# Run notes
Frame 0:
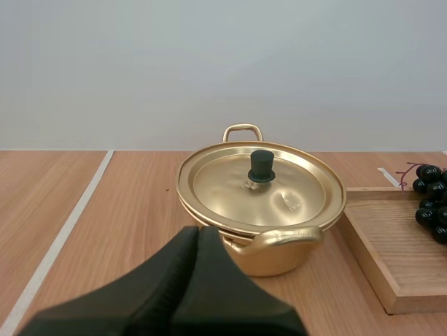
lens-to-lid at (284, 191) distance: 10.5 in
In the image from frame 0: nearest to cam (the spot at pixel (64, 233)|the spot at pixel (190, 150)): the spot at pixel (64, 233)
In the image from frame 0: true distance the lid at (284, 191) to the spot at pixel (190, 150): 10.1 in
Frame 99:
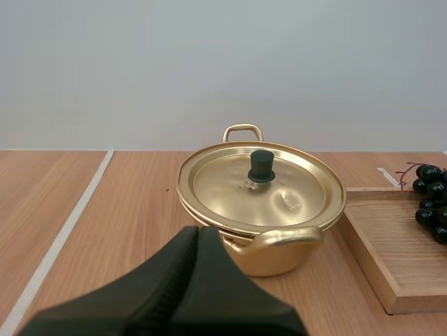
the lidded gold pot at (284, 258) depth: 9.5 in
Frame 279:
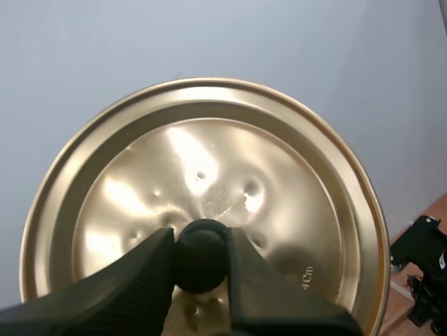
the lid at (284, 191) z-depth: 5.7 in
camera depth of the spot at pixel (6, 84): 13.8 in
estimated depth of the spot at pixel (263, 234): 5.6 in
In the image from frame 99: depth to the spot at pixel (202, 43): 15.8 in
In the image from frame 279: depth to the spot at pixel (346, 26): 19.8 in
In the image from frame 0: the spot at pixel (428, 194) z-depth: 13.5 in
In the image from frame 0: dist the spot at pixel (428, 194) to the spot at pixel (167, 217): 12.7 in
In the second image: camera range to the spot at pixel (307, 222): 9.2 in
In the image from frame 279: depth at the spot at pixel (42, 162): 15.2 in
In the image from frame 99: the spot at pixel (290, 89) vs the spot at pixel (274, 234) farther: the spot at pixel (290, 89)
